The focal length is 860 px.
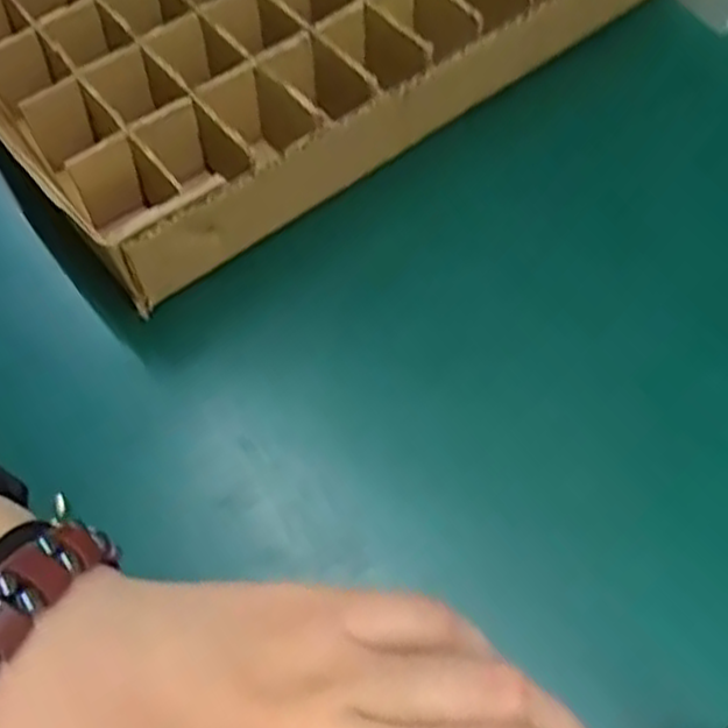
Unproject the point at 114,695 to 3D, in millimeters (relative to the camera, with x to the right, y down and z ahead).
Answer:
(-50, 65, 181)

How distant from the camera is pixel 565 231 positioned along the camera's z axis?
408 millimetres

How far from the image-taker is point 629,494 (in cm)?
46.7

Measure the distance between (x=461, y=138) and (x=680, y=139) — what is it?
11.7 centimetres

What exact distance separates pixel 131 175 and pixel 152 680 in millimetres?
190

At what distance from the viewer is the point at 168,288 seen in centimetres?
31.1

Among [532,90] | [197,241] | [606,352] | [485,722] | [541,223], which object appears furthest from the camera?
[606,352]

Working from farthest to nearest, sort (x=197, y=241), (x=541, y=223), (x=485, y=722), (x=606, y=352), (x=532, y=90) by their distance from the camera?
(x=606, y=352), (x=541, y=223), (x=532, y=90), (x=197, y=241), (x=485, y=722)

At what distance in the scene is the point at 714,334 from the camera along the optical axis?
45.0 centimetres

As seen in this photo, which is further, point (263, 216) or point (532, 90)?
point (532, 90)

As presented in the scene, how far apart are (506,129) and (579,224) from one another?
2.68 inches

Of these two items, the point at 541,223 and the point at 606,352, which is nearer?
the point at 541,223

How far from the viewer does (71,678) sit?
0.182 m

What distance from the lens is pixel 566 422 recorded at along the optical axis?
18.02 inches

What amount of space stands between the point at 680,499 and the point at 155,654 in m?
0.348

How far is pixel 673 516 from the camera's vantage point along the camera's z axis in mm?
470

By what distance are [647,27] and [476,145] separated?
0.095m

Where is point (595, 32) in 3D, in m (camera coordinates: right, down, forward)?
(0.101, -0.144, 0.364)

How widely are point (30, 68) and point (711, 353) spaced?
35.5cm

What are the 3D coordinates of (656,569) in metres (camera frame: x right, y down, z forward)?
(0.149, 0.102, 0.472)

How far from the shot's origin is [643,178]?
408mm

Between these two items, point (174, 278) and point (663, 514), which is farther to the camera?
point (663, 514)

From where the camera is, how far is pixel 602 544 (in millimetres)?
471
